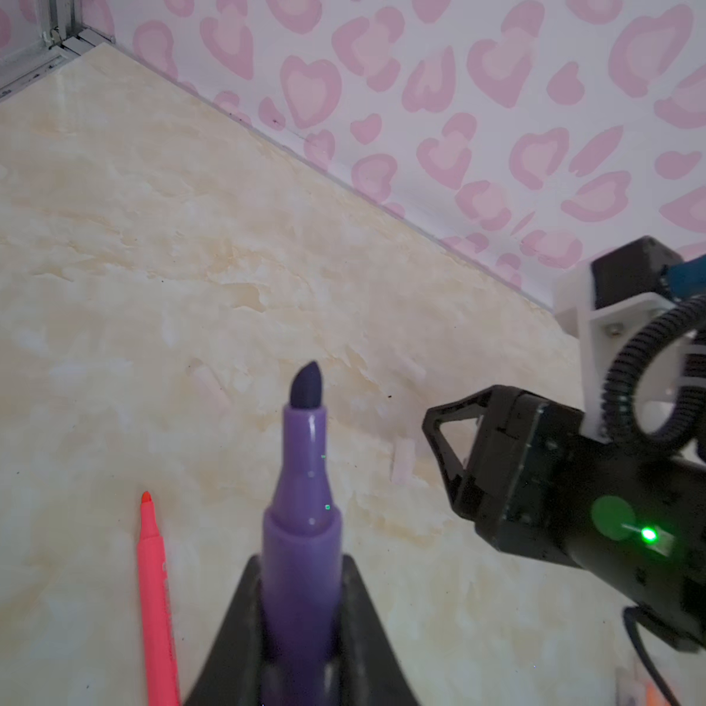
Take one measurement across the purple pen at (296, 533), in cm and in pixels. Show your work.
True span: about 1.3 cm
Edges: (262, 533), (341, 534)
Span in the image = sqrt((341 - 262)^2 + (534 - 533)^2) = 79 px
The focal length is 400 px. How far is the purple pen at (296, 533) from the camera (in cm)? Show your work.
Depth = focal length * true span / span in the image = 400 * 1.3 / 79 = 6.6 cm
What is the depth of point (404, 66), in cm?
42.3
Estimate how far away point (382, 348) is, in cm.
38.7
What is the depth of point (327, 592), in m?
0.067
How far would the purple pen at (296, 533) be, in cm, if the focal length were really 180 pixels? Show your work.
Depth = focal length * true span / span in the image = 180 * 1.3 / 79 = 3.0 cm
